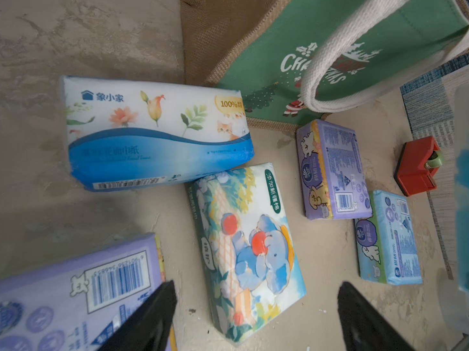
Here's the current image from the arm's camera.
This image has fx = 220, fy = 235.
### Range to the canvas bag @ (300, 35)?
roughly 18.0 centimetres

### Range to the white cartoon-print tissue pack @ (150, 133)?
roughly 15.3 centimetres

### teleop check: sideways distance from claw to the canvas bag?
right: 3.4 centimetres

